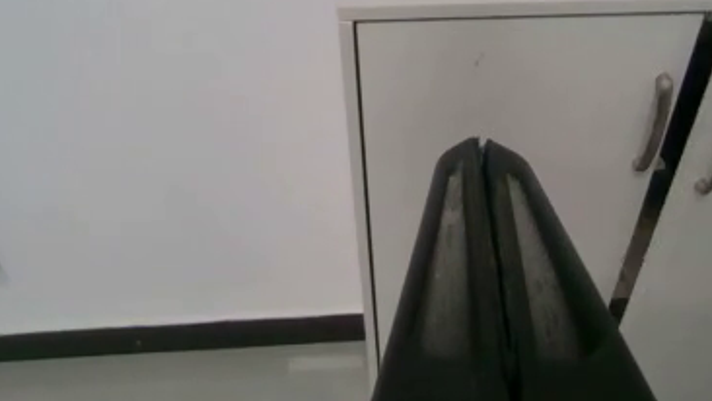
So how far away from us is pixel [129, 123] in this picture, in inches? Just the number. 32.9
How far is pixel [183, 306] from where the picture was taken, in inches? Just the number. 42.7
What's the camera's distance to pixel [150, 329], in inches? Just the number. 43.8
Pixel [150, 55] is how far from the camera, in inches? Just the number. 30.4
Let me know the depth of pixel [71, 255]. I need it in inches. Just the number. 39.4
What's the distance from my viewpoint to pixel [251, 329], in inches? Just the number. 43.8
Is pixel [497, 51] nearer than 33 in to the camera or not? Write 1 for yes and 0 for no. 1
